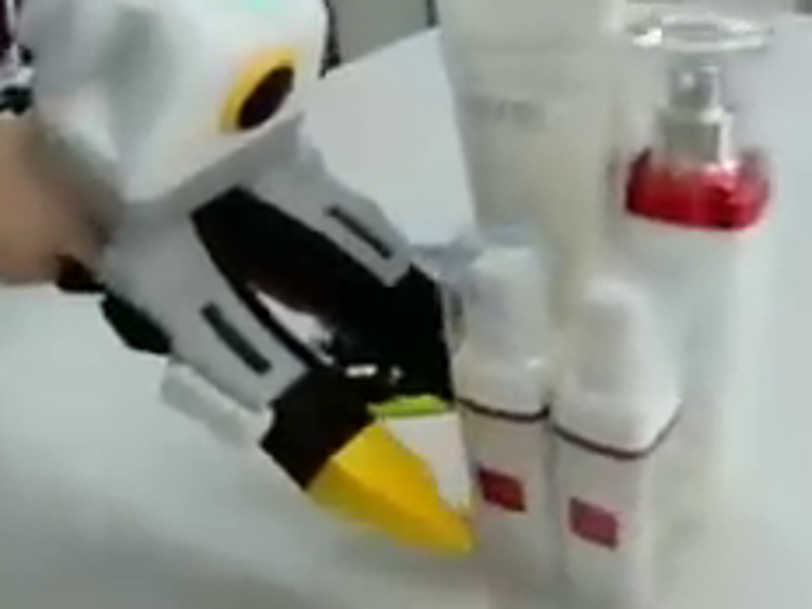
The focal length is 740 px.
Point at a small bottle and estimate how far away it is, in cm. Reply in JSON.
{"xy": [621, 386], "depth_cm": 16.9}
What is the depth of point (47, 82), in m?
0.15
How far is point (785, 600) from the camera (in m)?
0.22
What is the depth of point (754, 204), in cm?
18.0
